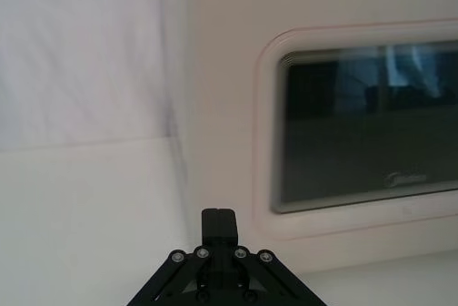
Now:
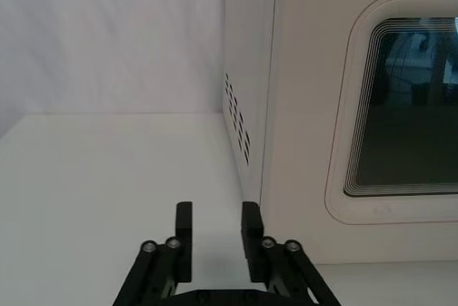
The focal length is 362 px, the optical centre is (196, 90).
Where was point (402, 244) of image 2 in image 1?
[331, 253]
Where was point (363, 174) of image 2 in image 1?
[288, 191]
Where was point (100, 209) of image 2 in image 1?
[46, 247]
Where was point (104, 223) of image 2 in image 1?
[51, 262]
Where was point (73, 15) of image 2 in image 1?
[13, 51]
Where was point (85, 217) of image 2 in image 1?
[31, 257]
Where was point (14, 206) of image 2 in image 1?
out of view
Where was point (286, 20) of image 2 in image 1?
[198, 58]
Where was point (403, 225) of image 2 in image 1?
[330, 235]
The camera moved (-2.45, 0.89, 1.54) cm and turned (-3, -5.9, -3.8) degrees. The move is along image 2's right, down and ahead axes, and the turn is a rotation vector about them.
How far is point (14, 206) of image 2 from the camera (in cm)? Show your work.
Same point in image 1: out of view, so can't triangulate
Estimated depth: about 36.7 cm
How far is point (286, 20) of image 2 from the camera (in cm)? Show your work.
Same point in image 1: (198, 58)
Lens distortion: small
Without the rotation = (198, 58) rotated by (3, 5.9, 3.8) degrees = (238, 40)
Shift in x = 238 - 286 = -48 px
Pixels from centre = 238 - 196 = 42 px
Depth = (focal length * move right - pixels from centre * move ahead) / shift = (362 * (-2.45) - 42 * 1.54) / (-48) = (-886.9 - 64.68) / (-48) = -951.58 / (-48) = 19.8 cm
